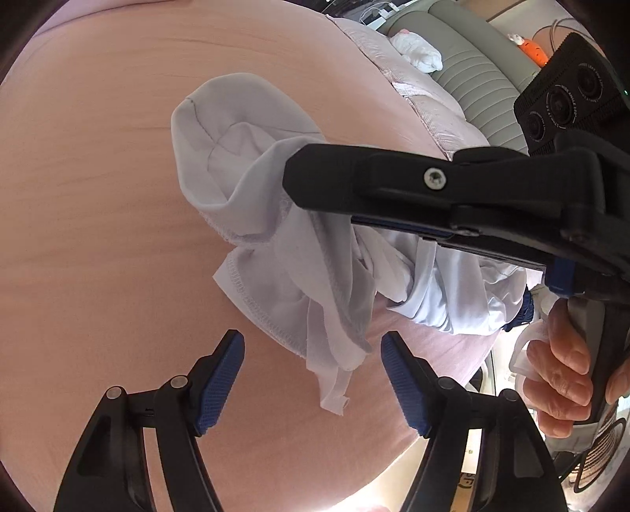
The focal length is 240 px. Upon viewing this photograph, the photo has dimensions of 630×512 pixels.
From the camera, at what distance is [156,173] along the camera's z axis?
0.154 m

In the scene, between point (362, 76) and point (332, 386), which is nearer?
point (332, 386)

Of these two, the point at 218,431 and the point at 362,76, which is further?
the point at 362,76

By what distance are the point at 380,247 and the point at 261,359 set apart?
0.121 m

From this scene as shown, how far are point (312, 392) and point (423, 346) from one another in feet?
0.483

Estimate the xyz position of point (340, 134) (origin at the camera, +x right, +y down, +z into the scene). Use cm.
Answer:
(3.6, -17.3, 28.5)

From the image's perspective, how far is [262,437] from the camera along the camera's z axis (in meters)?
0.132

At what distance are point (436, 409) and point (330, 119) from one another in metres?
0.335

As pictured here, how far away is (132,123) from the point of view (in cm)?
15.0

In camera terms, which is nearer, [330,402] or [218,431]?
[218,431]

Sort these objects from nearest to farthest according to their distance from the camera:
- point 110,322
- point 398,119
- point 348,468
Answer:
1. point 110,322
2. point 348,468
3. point 398,119

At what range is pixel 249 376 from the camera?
144mm

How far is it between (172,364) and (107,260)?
0.080 meters

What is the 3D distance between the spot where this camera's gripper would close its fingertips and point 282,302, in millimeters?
41

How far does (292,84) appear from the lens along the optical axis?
0.918 feet

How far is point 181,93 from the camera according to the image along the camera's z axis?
0.185 meters

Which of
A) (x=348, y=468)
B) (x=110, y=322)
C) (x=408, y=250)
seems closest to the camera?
(x=110, y=322)

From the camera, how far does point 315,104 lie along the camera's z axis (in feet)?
0.937

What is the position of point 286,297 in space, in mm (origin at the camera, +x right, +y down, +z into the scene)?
(-18, 21, 166)

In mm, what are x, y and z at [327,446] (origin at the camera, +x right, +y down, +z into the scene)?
(12, 140, 151)

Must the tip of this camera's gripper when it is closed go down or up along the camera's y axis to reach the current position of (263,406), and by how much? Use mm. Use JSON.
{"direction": "down", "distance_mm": 59}

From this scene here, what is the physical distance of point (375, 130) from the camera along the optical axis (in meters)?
0.341

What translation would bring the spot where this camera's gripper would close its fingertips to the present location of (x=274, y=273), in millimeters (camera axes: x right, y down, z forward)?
(-25, -30, 32)

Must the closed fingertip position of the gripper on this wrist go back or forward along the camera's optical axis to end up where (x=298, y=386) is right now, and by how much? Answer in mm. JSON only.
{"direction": "forward", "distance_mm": 27}

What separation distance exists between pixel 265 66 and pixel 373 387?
433 millimetres

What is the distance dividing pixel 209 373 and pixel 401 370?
7.4 centimetres

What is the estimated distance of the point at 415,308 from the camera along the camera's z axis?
21.9cm
